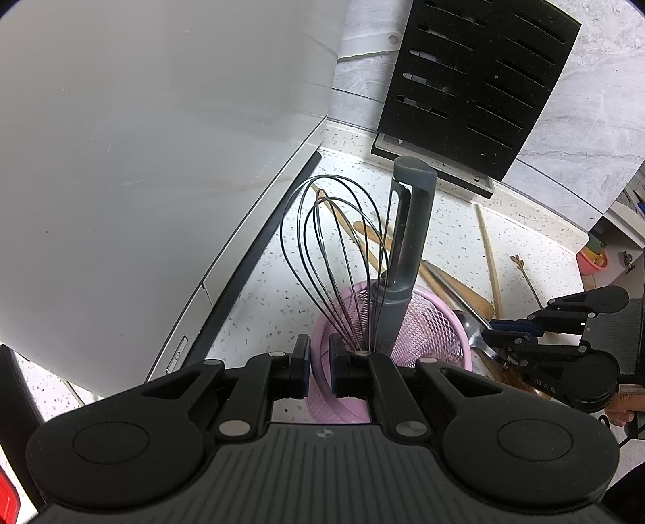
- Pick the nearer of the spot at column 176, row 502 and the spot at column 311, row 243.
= spot at column 176, row 502
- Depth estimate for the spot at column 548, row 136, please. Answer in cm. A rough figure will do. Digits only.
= 27
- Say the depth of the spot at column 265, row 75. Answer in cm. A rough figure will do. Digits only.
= 16
